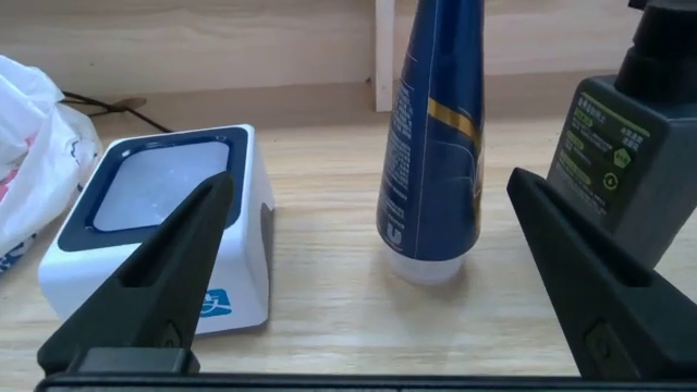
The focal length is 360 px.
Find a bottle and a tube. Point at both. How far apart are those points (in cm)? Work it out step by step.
Bottle: pixel (610, 152), depth ≈ 16.5 cm
Tube: pixel (437, 142), depth ≈ 13.8 cm
Gap in the image plane ≈ 8.8 cm
Depth gap = 16.5 - 13.8 = 2.7 cm
Total distance = sqrt(gap in the image plane^2 + depth gap^2) = sqrt(8.8^2 + 2.7^2) = 9.2 cm
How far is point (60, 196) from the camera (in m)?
0.264
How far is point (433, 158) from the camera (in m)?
0.143
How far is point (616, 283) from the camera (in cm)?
7.6
